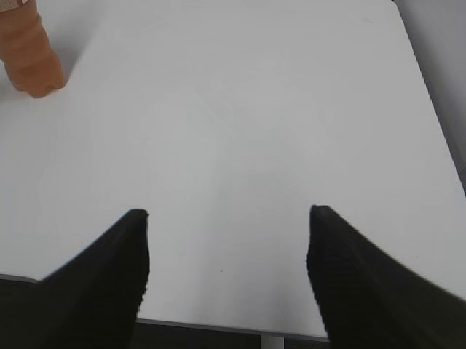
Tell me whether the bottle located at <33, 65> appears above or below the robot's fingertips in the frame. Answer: Above.
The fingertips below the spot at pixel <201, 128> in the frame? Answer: Yes.
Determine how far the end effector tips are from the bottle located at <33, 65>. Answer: 39.3 centimetres.
